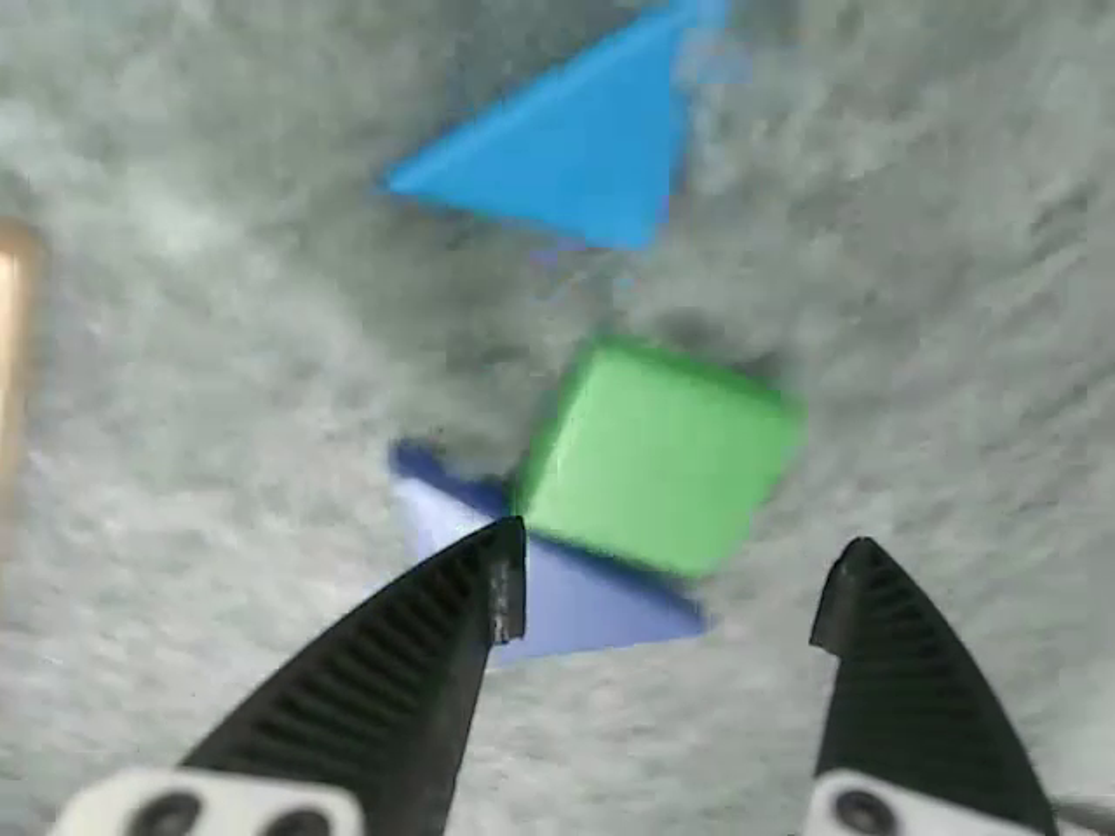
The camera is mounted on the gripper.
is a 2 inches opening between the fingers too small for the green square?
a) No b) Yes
a) No
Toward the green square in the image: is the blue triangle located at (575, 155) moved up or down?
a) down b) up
a) down
